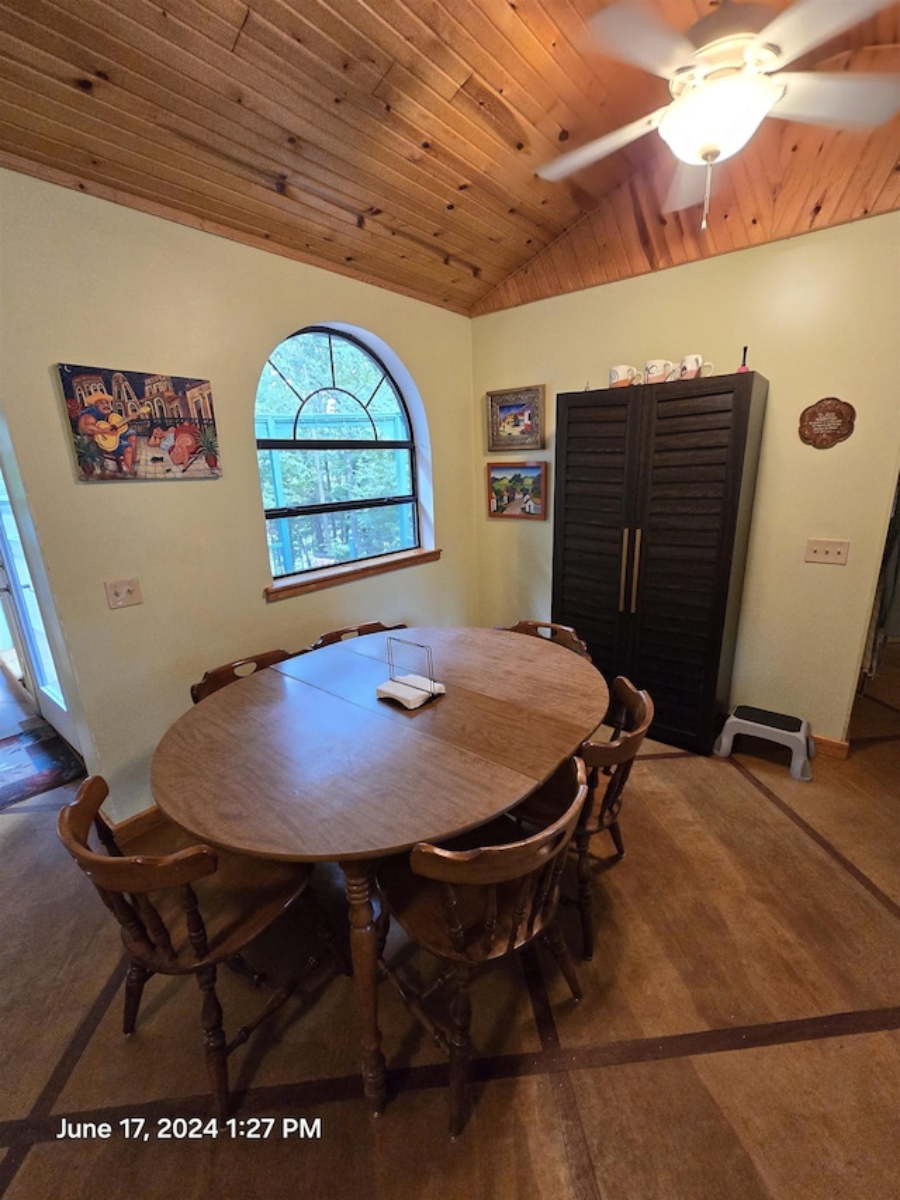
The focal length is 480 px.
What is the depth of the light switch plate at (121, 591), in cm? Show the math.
Endpoints: (106, 596), (141, 590)
Real span ~ 14.9 cm
Apparent span = sqrt((141 - 106)**2 + (596 - 590)**2) = 36 px
Distance from the camera = focal length * real span / apparent span = 480 * 14.9 / 36 = 198.7 cm
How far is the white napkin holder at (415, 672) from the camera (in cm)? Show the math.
Endpoints: (409, 639), (409, 711)
Real span ~ 24.8 cm
Apparent span = 711 - 639 = 72 px
Distance from the camera = focal length * real span / apparent span = 480 * 24.8 / 72 = 165.3 cm
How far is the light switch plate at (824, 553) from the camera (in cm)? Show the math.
Endpoints: (805, 551), (848, 554)
Real span ~ 21.8 cm
Apparent span = sqrt((848 - 805)**2 + (554 - 551)**2) = 43 px
Distance from the camera = focal length * real span / apparent span = 480 * 21.8 / 43 = 243.3 cm
